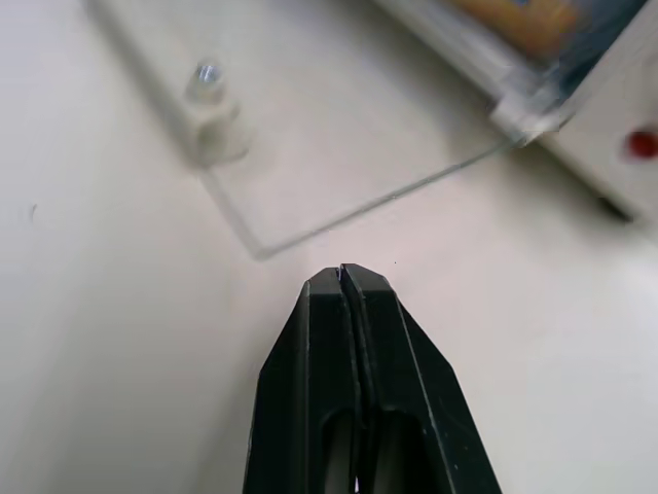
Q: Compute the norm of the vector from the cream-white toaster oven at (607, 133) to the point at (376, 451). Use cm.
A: The cream-white toaster oven at (607, 133) and the point at (376, 451) are 16.0 cm apart.
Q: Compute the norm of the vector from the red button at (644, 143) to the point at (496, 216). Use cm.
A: The red button at (644, 143) and the point at (496, 216) are 5.7 cm apart.
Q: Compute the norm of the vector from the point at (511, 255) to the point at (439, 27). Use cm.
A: The point at (511, 255) and the point at (439, 27) are 10.7 cm apart.
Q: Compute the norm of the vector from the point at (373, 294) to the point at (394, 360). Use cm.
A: The point at (373, 294) and the point at (394, 360) are 1.4 cm apart.
